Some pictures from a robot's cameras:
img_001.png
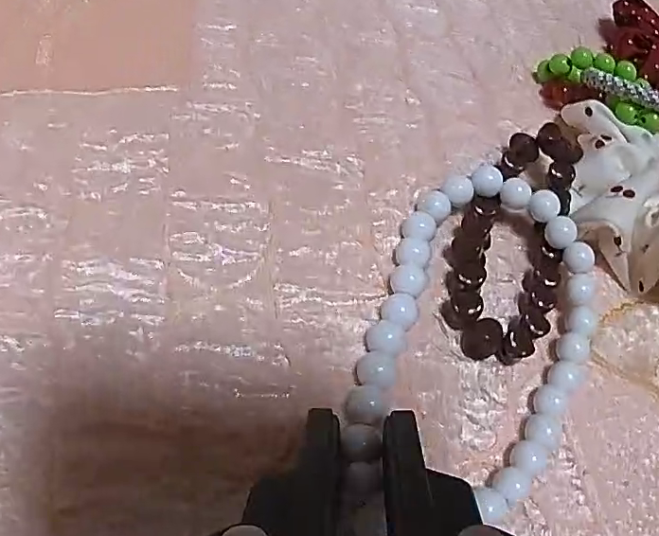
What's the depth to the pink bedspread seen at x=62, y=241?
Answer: 13.9 centimeters.
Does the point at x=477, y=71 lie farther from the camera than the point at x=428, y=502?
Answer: Yes.
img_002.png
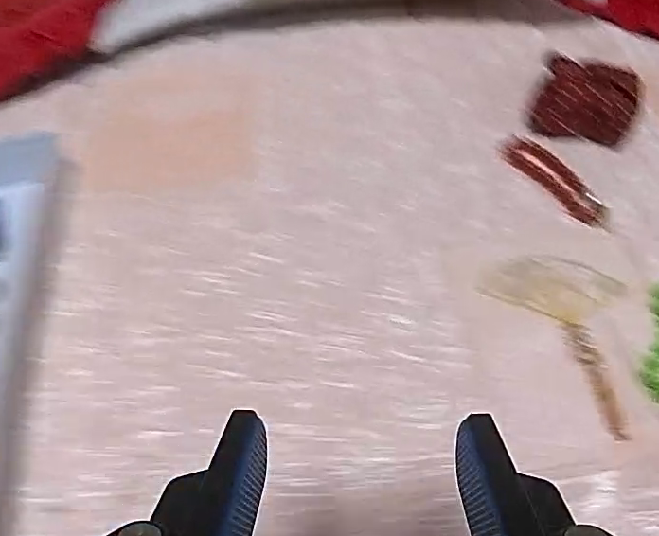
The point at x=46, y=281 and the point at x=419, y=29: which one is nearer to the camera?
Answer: The point at x=46, y=281.
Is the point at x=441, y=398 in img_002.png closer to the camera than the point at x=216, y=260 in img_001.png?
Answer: No.
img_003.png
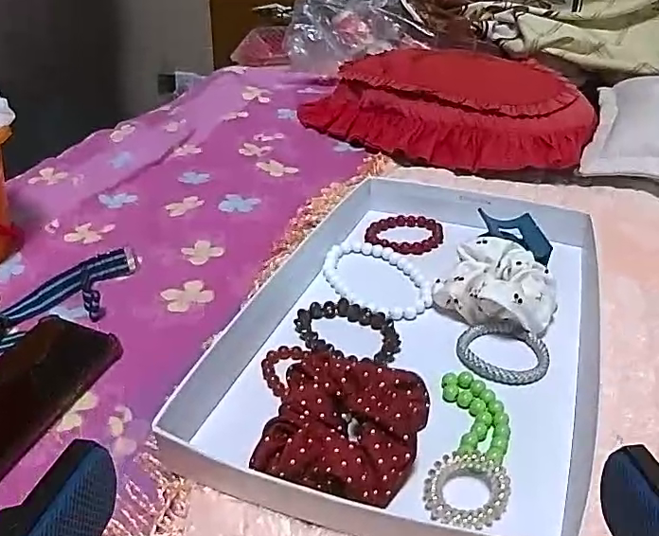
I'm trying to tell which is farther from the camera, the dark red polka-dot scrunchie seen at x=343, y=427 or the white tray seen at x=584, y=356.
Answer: The white tray.
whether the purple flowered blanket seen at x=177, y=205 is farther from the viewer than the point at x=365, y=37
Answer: No.
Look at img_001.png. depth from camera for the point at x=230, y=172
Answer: 16.2 centimeters.
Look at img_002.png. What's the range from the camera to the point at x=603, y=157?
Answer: 33.0 centimeters.
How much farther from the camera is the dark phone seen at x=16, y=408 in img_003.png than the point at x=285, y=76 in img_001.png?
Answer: 12.7 centimeters.
